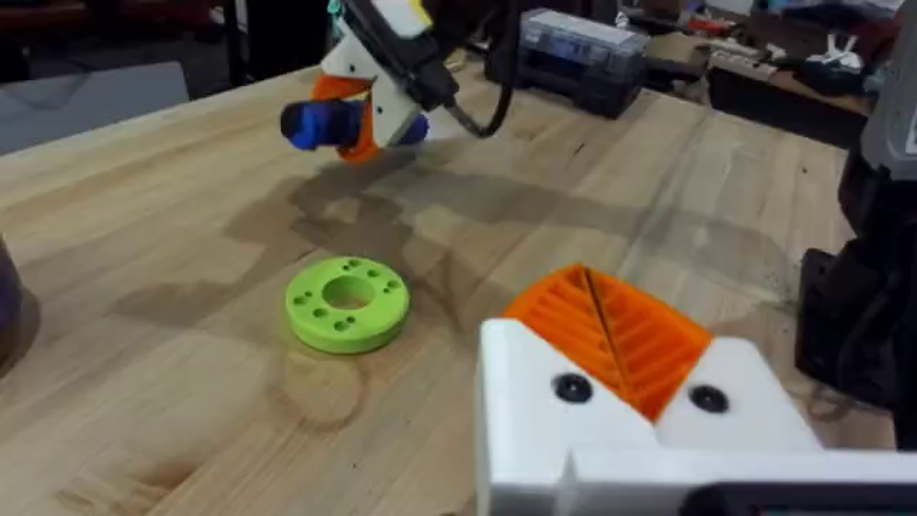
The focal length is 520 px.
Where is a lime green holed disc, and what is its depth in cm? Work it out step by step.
Pixel: (348, 298)
Edge pixels: (285, 305), (409, 305)
Size in pixels = 409 - 285 = 124 px
Actual size ≈ 8.6 cm
Depth = focal length · actual size / size in pixels = 520 · 8.6 / 124 = 36.1 cm
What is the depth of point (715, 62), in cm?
156.1
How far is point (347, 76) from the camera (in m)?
0.463
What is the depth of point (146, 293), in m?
0.383
